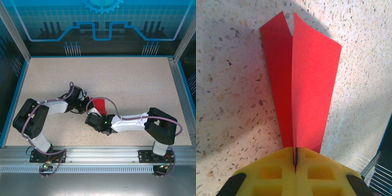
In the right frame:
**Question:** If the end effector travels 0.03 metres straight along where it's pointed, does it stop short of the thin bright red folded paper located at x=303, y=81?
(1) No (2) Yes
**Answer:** 2

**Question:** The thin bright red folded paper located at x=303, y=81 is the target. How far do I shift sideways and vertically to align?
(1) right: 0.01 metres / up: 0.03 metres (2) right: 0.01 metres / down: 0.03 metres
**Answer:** 1

